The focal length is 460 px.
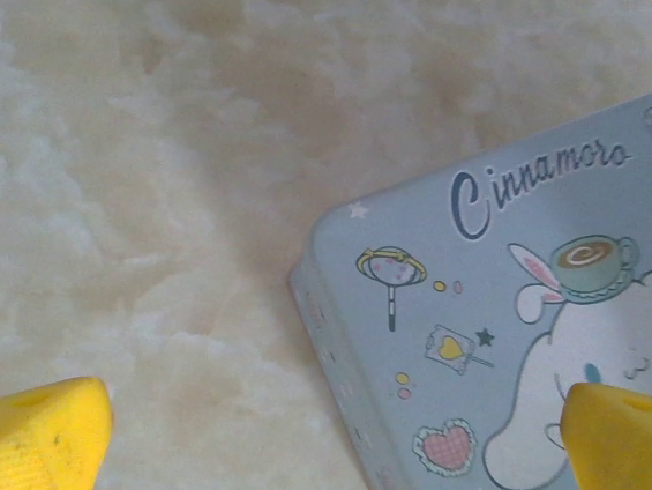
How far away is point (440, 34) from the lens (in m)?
0.26

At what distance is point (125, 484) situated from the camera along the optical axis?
179mm

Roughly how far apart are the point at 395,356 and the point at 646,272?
0.10m

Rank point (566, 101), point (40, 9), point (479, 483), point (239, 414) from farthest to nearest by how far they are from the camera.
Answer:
point (566, 101) > point (40, 9) > point (239, 414) > point (479, 483)

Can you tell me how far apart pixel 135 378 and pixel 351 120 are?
159 millimetres

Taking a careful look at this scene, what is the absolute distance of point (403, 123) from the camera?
0.796 ft

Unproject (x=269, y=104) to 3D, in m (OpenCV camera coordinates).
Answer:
(-0.029, -0.071, 0.230)

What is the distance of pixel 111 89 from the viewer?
215mm

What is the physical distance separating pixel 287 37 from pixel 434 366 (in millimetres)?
188

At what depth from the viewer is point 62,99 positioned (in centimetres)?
20.9

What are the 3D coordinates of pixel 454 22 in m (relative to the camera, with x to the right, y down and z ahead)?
(0.076, -0.132, 0.266)

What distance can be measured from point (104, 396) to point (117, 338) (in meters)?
0.11

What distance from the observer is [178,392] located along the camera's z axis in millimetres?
191

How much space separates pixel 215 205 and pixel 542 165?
0.460 feet

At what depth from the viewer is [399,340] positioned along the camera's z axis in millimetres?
138

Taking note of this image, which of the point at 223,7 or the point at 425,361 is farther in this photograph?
the point at 223,7

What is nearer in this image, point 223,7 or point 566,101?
point 223,7

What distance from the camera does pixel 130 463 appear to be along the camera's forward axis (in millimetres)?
182

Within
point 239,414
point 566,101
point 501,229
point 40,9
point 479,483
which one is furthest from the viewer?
point 566,101

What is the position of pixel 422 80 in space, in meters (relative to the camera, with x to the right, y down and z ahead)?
(0.054, -0.092, 0.252)

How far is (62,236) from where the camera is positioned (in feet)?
0.64

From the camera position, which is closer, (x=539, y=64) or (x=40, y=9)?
(x=40, y=9)

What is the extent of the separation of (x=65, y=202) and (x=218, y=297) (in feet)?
0.26
